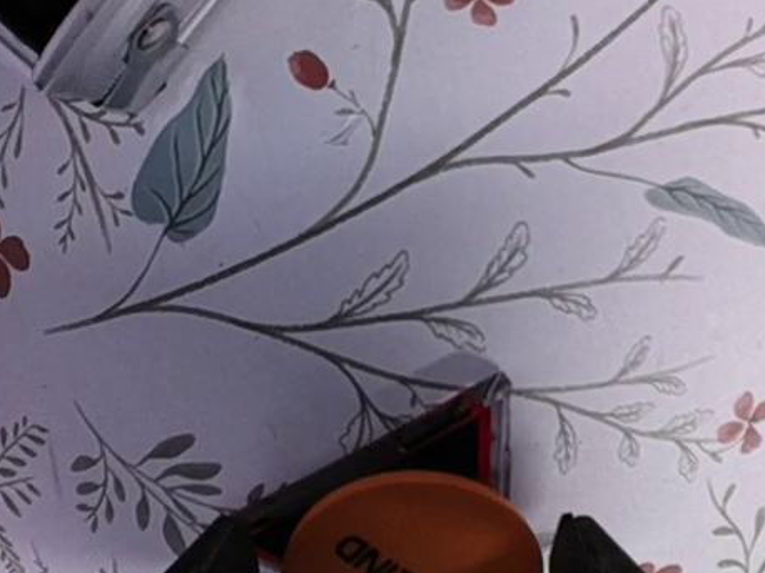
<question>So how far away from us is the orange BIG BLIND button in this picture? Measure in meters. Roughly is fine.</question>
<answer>Approx. 0.09 m.</answer>
